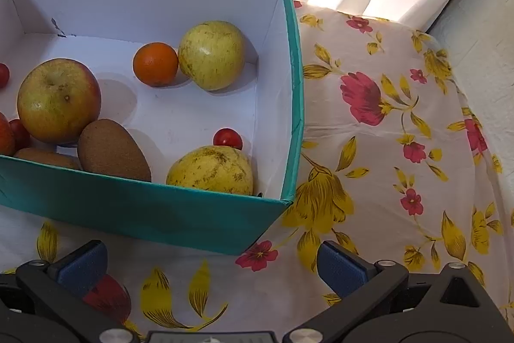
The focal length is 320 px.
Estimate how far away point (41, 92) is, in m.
0.21
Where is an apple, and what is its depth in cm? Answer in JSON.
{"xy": [58, 98], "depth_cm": 21.5}
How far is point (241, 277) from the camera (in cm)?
22.8
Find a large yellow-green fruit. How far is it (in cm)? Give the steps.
Location: (212, 169)
Edges: (174, 163), (252, 172)
Size in the image = √((252 - 174)² + (172 - 163)²) = 79 px
Real size ≈ 5.2 cm
Distance = focal length × real size / size in the image = 320 × 5.2 / 79 = 21.1 cm
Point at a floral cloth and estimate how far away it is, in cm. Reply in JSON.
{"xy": [399, 178], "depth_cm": 29.0}
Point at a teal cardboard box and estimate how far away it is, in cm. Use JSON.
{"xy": [87, 7], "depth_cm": 28.2}
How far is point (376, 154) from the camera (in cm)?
29.8
